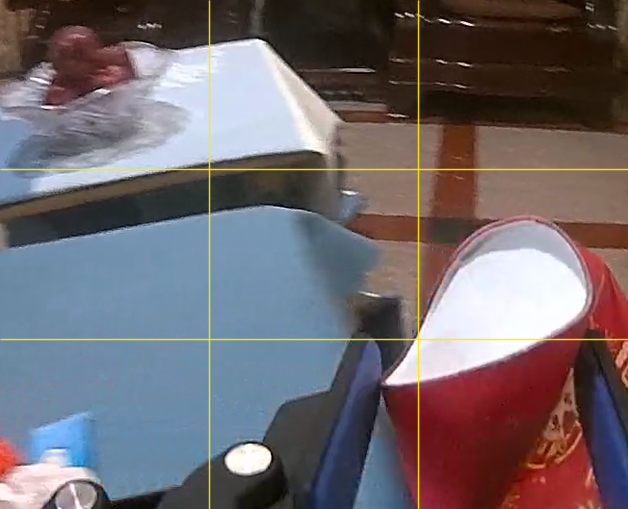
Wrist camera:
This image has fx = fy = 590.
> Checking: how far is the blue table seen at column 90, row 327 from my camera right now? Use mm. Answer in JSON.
{"result_mm": 438}
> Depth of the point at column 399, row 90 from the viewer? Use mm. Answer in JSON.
{"result_mm": 1975}
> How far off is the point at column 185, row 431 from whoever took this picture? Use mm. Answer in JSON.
{"result_mm": 350}
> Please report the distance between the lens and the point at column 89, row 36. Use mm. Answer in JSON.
{"result_mm": 708}
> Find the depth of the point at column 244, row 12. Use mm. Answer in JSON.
{"result_mm": 2403}
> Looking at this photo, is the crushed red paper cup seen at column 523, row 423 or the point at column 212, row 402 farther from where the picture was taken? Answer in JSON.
{"result": "point at column 212, row 402"}
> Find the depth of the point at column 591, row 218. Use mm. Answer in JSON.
{"result_mm": 1379}
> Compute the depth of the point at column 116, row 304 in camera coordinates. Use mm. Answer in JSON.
{"result_mm": 460}
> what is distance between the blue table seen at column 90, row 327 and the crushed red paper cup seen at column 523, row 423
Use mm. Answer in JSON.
{"result_mm": 399}
